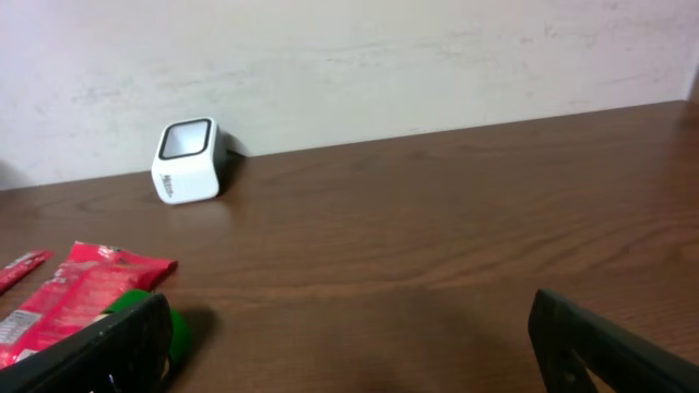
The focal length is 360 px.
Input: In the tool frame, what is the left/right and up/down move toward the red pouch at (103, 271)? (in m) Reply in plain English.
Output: To center the red pouch at (103, 271) on the tool axis, the gripper moves 0.240 m to the left and 0.140 m down.
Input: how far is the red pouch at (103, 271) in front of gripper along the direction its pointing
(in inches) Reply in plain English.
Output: Along the tool axis, the red pouch at (103, 271) sits beyond the tool tip by 8.2 in.
